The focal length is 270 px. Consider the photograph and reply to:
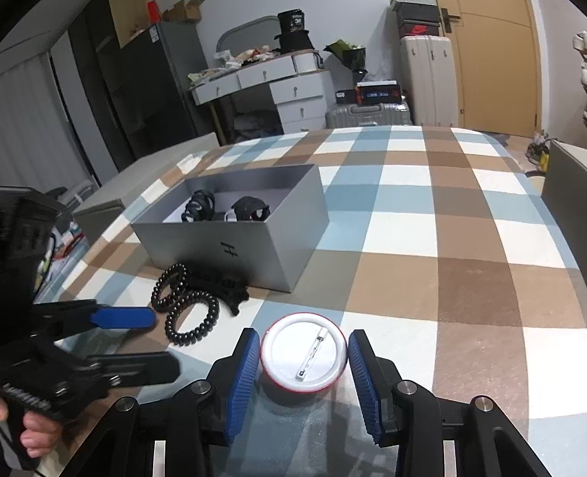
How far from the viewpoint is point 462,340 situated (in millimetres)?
129

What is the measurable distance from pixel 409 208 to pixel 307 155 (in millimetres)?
244

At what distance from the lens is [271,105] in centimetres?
199.8

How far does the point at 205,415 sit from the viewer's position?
2.47 inches

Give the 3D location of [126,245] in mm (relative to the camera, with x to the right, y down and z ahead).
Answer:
(-268, 4, 367)

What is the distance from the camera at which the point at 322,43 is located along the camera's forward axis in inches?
63.47

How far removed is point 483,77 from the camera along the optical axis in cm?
135.1

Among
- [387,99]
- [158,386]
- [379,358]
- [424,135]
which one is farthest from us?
[387,99]

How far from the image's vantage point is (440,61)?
1.091 metres

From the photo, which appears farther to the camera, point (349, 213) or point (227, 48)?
point (227, 48)

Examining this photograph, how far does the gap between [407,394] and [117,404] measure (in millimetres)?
92

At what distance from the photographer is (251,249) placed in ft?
0.610

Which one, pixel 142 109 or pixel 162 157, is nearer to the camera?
pixel 162 157

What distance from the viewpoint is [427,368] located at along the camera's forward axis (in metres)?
0.124

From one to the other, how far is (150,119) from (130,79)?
458 millimetres

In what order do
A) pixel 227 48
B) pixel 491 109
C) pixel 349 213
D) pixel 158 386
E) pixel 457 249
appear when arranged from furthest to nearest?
1. pixel 227 48
2. pixel 491 109
3. pixel 349 213
4. pixel 457 249
5. pixel 158 386

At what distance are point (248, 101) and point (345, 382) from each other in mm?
2326

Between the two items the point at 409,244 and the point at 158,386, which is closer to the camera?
the point at 158,386

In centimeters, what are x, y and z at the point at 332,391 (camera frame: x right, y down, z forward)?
(2.1, 8.5, 13.0)

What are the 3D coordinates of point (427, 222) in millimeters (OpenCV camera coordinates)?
(124, -17, 226)

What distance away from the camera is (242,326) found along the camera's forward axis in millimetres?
184

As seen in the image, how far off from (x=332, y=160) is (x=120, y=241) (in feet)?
1.242

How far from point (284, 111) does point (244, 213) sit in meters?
1.642
